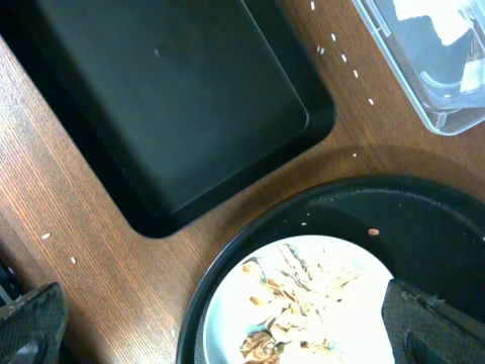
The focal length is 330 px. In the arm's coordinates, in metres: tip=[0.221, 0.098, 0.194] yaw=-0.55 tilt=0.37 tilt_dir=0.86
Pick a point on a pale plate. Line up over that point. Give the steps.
Pale plate: at (360, 335)
Going straight down, the gripper lands at: (213, 202)
Offset right in the picture ≈ 0.142 m
Offset up in the picture ≈ -0.131 m
Picture right, in the arm's axes = (cos(yaw), sin(yaw)) = (cos(-0.55), sin(-0.55)) = (0.853, -0.523)
Picture up, in the arm's axes = (-sin(yaw), cos(yaw)) = (0.523, 0.853)
Move = offset right * picture right + offset up * picture up = 0.142 * (0.853, -0.523) + (-0.131) * (0.523, 0.853) = (0.053, -0.186) m
Goal = tip + move = (0.221, 0.098) + (0.053, -0.186) = (0.274, -0.088) m
Distance to move = sqrt(0.053^2 + (-0.186)^2) = 0.193 m
Lined up already (within 0.02 m)? 0.193 >= 0.02, so no
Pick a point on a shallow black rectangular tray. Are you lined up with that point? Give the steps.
Shallow black rectangular tray: at (178, 81)
Going straight down, the gripper lands at: (213, 202)
Offset right in the picture ≈ -0.030 m
Offset up in the picture ≈ 0.105 m
Picture right, in the arm's axes = (cos(yaw), sin(yaw)) = (cos(-0.55), sin(-0.55)) = (0.853, -0.523)
Picture up, in the arm's axes = (-sin(yaw), cos(yaw)) = (0.523, 0.853)
Move = offset right * picture right + offset up * picture up = -0.030 * (0.853, -0.523) + 0.105 * (0.523, 0.853) = (0.029, 0.105) m
Goal = tip + move = (0.221, 0.098) + (0.029, 0.105) = (0.250, 0.203) m
Distance to move = sqrt(0.029^2 + 0.105^2) = 0.109 m
Lined up (within 0.02 m)? 0.109 >= 0.02, so no
